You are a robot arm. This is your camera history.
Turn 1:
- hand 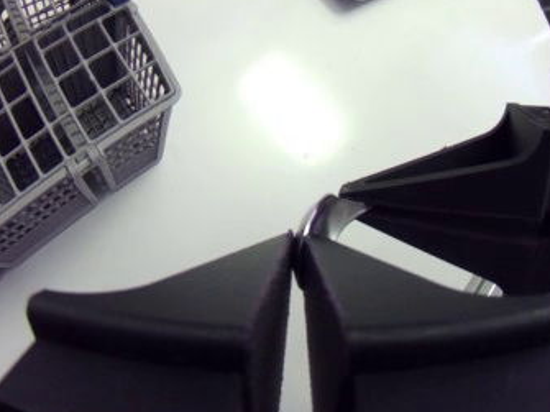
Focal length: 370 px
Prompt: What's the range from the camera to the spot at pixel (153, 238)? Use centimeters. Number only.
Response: 27.0

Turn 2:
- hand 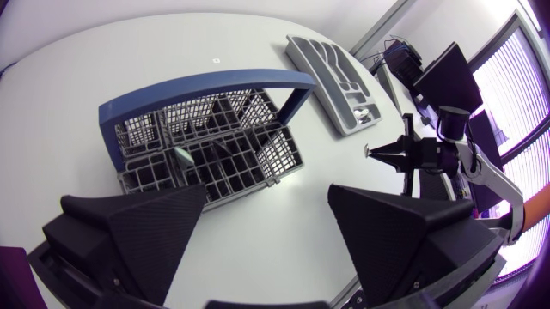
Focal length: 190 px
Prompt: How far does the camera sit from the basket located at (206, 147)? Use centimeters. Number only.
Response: 21.3

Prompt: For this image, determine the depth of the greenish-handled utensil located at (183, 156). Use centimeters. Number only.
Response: 16.7

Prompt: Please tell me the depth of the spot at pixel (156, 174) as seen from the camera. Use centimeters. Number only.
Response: 17.8

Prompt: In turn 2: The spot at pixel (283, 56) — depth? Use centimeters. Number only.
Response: 57.6

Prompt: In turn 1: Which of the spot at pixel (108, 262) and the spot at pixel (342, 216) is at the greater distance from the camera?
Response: spot at pixel (108, 262)

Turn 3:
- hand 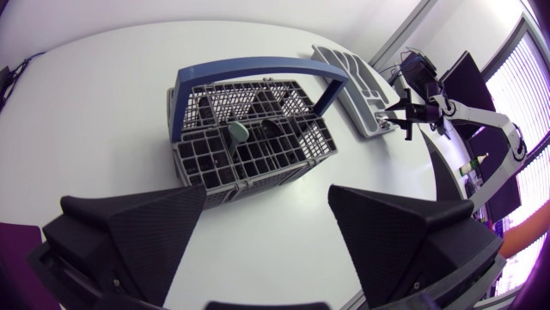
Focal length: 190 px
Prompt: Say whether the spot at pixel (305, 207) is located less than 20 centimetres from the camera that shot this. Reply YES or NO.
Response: NO.

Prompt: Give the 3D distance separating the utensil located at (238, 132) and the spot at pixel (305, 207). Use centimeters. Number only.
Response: 22.2

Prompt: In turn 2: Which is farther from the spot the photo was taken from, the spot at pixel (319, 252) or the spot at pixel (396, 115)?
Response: spot at pixel (396, 115)

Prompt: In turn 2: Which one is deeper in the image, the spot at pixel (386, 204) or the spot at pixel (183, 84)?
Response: spot at pixel (183, 84)

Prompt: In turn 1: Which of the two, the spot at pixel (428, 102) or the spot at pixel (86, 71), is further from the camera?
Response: spot at pixel (428, 102)

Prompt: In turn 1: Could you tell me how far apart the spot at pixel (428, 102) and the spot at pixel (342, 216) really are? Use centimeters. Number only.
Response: 31.4

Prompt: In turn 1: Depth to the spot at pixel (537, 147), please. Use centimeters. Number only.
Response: 9.4

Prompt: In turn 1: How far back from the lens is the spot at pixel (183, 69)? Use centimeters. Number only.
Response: 29.5

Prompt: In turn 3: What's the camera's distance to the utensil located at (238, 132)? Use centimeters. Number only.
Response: 20.8

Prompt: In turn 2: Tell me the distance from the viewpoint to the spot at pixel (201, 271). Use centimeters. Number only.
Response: 23.7

